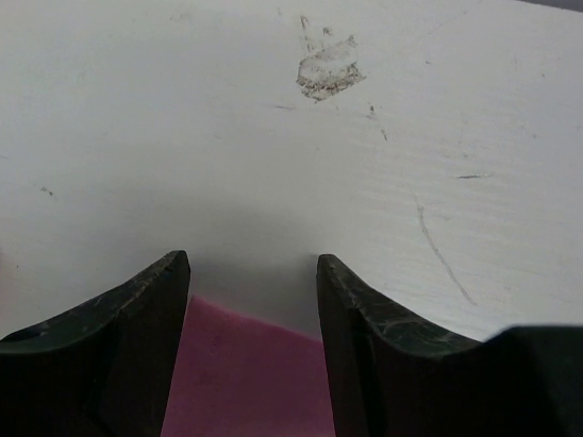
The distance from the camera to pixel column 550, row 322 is 15.2 cm.
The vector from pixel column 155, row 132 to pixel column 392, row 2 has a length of 11.3 cm.
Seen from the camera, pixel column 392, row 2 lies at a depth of 17.8 cm.
